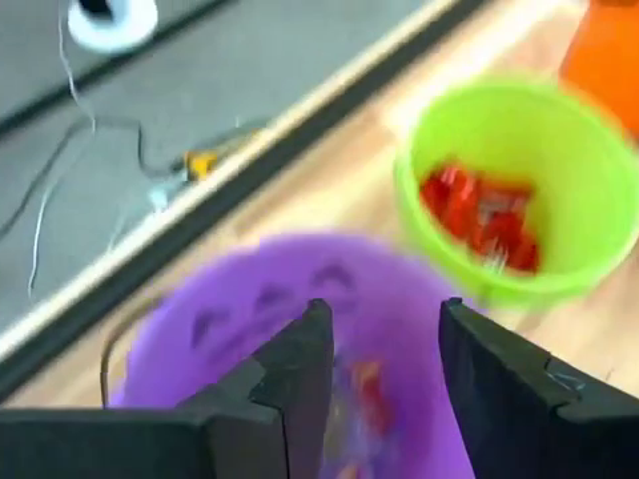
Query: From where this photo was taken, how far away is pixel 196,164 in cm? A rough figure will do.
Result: 133 cm
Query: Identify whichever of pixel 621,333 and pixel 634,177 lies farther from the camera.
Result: pixel 621,333
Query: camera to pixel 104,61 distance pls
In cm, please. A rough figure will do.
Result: 150 cm
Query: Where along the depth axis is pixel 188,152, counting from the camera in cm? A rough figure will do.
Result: 136 cm
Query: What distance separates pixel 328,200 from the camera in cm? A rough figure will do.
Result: 37 cm
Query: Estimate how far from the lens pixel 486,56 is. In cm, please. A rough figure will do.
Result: 44 cm
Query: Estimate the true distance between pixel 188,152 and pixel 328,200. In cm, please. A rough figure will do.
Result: 109 cm
